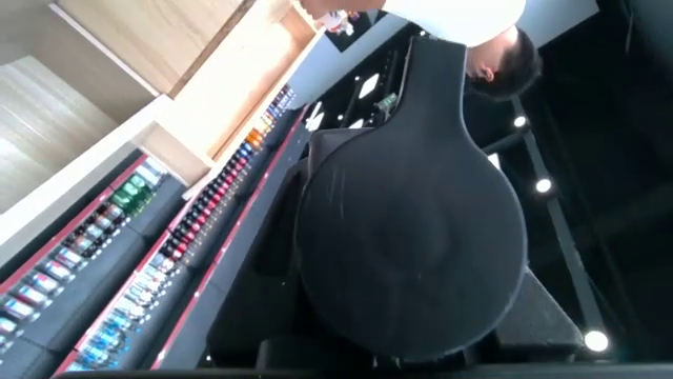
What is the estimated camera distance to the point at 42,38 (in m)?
0.623

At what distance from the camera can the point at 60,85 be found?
26.17 inches

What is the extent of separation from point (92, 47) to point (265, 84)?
597 millimetres

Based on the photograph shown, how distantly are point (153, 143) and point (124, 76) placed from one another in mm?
181

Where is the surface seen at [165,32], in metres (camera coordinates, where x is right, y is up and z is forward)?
(-0.322, 0.292, 0.643)

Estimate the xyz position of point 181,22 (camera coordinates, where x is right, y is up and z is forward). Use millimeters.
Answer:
(-284, 301, 625)

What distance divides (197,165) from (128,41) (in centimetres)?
30.8

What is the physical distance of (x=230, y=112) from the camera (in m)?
1.025

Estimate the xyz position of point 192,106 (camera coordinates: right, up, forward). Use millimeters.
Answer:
(-391, 219, 933)

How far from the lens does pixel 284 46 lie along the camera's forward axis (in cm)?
141.9

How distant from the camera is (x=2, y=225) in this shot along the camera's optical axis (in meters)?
0.412

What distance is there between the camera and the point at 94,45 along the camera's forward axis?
67.2cm

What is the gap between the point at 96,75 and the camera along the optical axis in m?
0.714

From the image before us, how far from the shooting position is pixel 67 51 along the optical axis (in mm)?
684

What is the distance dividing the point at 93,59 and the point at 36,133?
7.52 inches

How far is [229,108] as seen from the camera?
1029 millimetres
